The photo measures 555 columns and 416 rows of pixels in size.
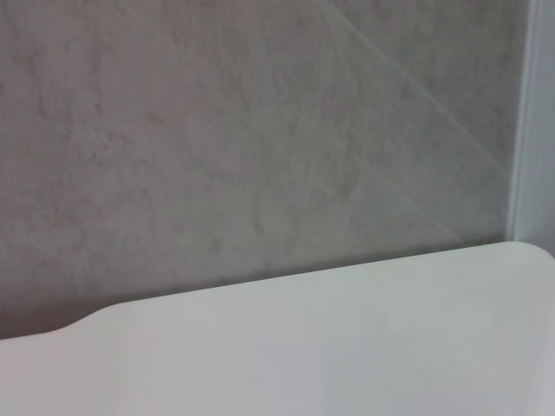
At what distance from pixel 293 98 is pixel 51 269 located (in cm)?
25.5

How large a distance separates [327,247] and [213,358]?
14.6cm

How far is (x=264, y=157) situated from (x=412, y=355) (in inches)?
7.43

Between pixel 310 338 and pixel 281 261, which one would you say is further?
pixel 281 261

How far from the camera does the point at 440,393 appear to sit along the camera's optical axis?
34.3 centimetres

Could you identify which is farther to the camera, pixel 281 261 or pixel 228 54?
pixel 281 261

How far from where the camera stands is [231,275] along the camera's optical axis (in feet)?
1.57

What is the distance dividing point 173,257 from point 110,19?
201 mm

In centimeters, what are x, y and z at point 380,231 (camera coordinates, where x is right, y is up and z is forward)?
(8.8, -2.1, 47.6)

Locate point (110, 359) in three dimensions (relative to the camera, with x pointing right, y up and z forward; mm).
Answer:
(-132, -115, 406)

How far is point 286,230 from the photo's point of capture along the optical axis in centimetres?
46.3

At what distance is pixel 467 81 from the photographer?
418 millimetres

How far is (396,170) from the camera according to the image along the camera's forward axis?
448 mm

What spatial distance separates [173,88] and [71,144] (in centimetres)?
9.1

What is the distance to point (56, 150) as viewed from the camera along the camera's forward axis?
1.334 feet

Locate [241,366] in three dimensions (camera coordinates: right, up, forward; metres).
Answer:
(-0.030, -0.114, 0.383)

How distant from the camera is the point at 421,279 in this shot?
1.480 ft

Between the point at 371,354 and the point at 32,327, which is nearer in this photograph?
the point at 371,354

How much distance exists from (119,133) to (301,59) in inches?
5.90

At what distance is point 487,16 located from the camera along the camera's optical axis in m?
0.40

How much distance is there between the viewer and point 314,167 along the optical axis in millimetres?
437
